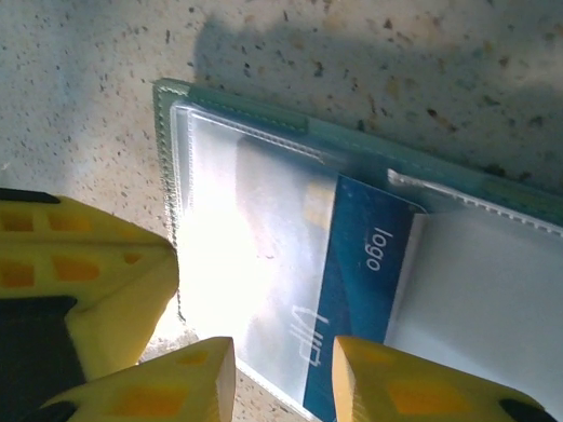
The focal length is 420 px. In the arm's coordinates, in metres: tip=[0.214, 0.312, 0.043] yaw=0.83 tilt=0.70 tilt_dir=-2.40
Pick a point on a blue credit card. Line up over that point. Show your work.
Blue credit card: pixel (373, 220)
Going straight down, the gripper lands at: (342, 305)
Offset right in the picture: about 0.007 m
Offset up in the picture: about 0.027 m
Picture right, in the arm's axes = (cos(yaw), sin(yaw)) = (cos(0.83), sin(0.83)) = (0.675, 0.738)
Picture up, in the arm's axes = (-sin(yaw), cos(yaw)) = (-0.738, 0.675)
Move = offset right * picture right + offset up * picture up = 0.007 * (0.675, 0.738) + 0.027 * (-0.738, 0.675) = (-0.015, 0.023) m
New position = tip + move = (0.214, 0.312) + (-0.015, 0.023) = (0.199, 0.335) m
Distance to move = sqrt((-0.015)^2 + 0.023^2) = 0.027 m
Lined up before moving (within 0.02 m)? 0.027 >= 0.02, so no
